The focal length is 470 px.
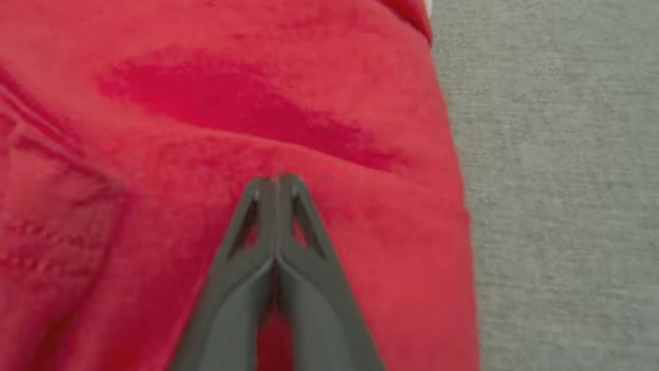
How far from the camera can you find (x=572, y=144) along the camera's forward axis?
0.150 m

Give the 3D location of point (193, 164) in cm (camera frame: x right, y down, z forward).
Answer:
(-3.3, -0.5, 10.8)

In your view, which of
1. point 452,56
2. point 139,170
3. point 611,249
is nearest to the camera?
point 139,170

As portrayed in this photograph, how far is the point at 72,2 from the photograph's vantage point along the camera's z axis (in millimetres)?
124

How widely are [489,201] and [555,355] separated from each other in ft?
0.135

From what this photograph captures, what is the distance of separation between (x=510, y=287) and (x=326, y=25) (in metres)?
0.083

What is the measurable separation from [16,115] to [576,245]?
0.491 feet

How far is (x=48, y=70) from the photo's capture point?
4.53 inches

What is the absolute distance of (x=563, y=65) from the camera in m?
0.167

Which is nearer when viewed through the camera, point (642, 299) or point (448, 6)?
point (642, 299)

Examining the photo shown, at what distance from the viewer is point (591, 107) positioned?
15.8 cm

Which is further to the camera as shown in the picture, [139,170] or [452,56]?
[452,56]

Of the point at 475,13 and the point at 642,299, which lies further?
the point at 475,13

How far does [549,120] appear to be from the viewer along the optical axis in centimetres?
15.5

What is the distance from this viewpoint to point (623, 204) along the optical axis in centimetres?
14.0

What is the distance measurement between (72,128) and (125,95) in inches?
0.64

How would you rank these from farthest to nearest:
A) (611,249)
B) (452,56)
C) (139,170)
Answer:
(452,56) > (611,249) > (139,170)

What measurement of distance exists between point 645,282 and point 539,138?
0.047m

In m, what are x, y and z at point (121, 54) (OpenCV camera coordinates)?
(-0.057, -0.036, 0.119)

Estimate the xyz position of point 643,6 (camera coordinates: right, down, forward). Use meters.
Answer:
(0.117, -0.068, 0.187)

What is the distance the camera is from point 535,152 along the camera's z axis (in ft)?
0.486

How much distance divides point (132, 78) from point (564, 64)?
141 millimetres

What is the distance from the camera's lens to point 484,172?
144 millimetres
